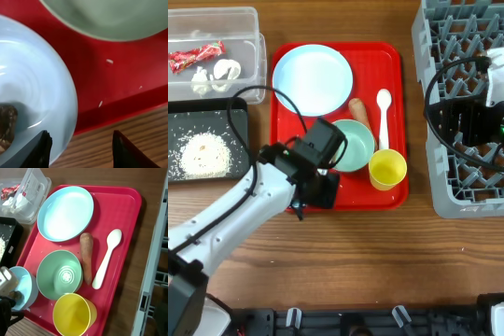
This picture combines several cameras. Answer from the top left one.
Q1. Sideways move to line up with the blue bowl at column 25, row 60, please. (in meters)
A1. left by 0.047 meters

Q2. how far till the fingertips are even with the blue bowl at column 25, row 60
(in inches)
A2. 2.1 inches

